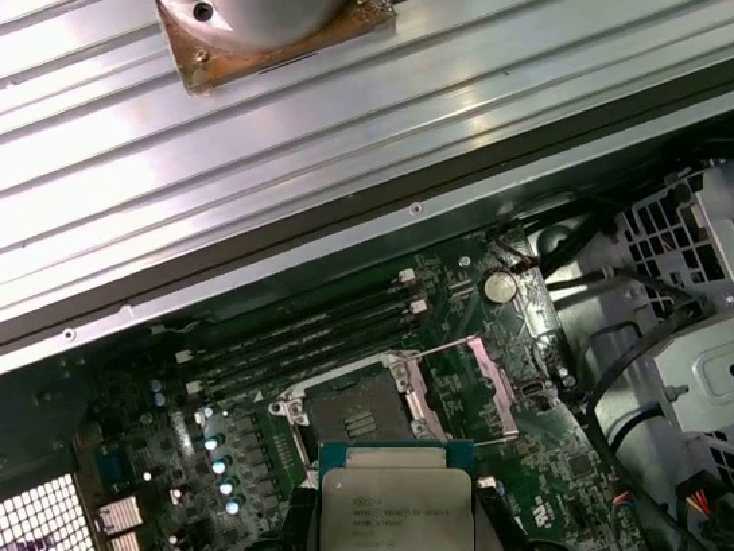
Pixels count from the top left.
Q1. Straight-line distance, the spot at column 125, row 204 to the spot at column 616, row 272, in cm? No need to be exact. Reply in plain English.
A1. Looks like 34 centimeters.

Q2. Give me the range from the camera to the spot at column 684, row 163. Give it in cm. No need to be exact. Reply in plain English.
A2. Depth: 29 centimeters.

Q3. What's the camera depth reading for the spot at column 622, row 266, in cm? No need to be exact. Reply in plain English.
A3. Approximately 36 centimeters.

Q4. Report the depth value at the spot at column 125, row 204. Give it in cm. No need to be exact. Reply in plain English.
A4. Approximately 38 centimeters.

Q5. What's nearer the camera in this picture, the spot at column 173, row 190 or the spot at column 430, row 182? Reply in plain English.
A5. The spot at column 430, row 182 is closer.

Q6. Tell me the distance between the camera and the spot at column 616, row 272. Give it in cm. No need to be exact. Reply in plain English.
A6. About 36 centimeters from the camera.

Q7. how far away is the spot at column 360, row 186 from the camera in this shot
Give it in cm. No need to be exact. Reply in plain English.
A7. Somewhere near 37 centimeters.

